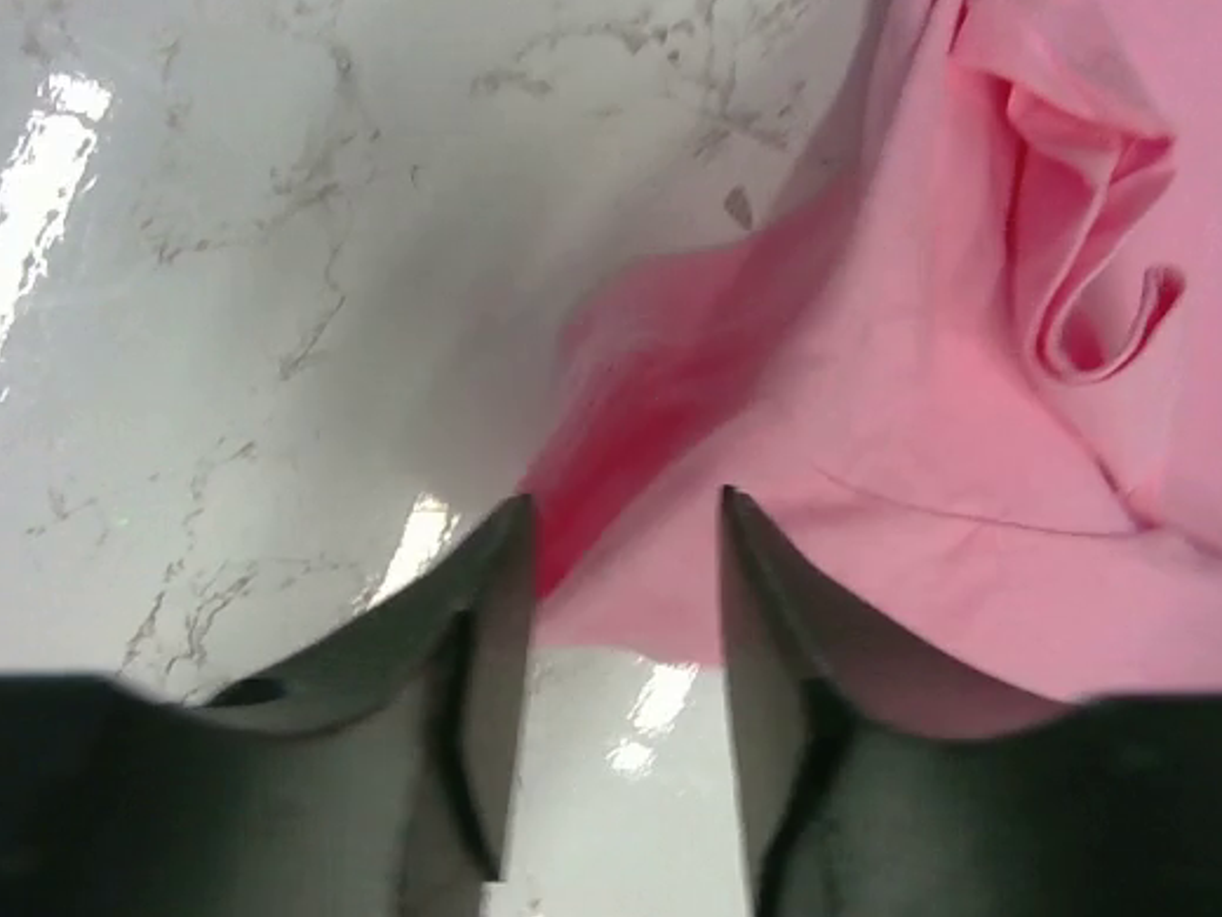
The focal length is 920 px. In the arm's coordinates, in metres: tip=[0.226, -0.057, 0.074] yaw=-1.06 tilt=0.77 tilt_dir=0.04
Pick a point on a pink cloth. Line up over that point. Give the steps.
Pink cloth: pixel (1039, 382)
Going straight down, the gripper lands at: (506, 430)
Error right in the image ≈ 0.134 m
Error up in the image ≈ 0.005 m
Image right, in the arm's axes = (cos(yaw), sin(yaw)) = (cos(-1.06), sin(-1.06)) = (0.489, -0.872)
Image up, in the arm's axes = (-sin(yaw), cos(yaw)) = (0.872, 0.489)
Move = error right * image right + error up * image up = 0.134 * (0.489, -0.872) + 0.005 * (0.872, 0.489) = (0.070, -0.114) m
Goal = tip + move = (0.226, -0.057) + (0.070, -0.114) = (0.296, -0.171) m
Length of the move = sqrt(0.070^2 + (-0.114)^2) = 0.134 m
Lined up before the move (within 0.02 m)? 0.134 >= 0.02, so no
